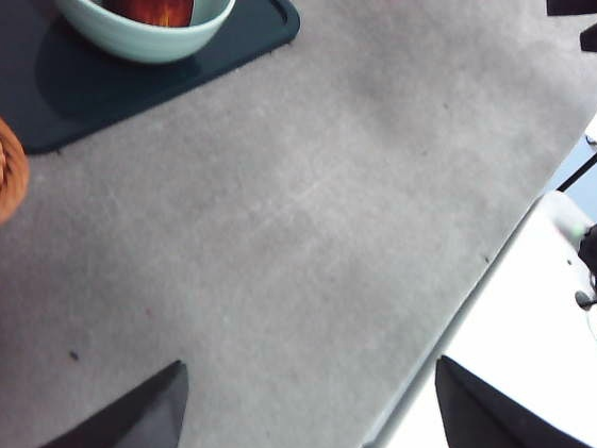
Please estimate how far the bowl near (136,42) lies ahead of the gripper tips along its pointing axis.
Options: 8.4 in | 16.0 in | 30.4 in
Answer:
8.4 in
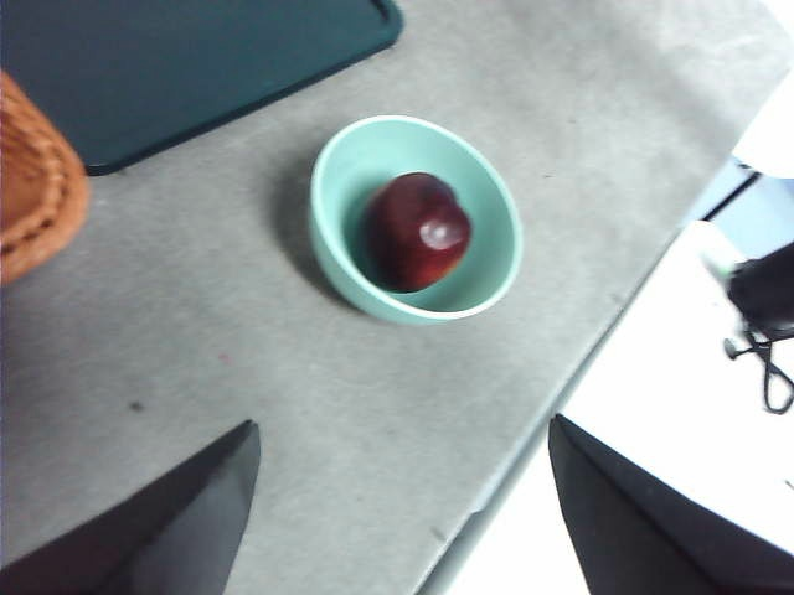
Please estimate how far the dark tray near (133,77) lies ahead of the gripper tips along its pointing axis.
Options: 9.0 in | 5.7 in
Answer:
9.0 in
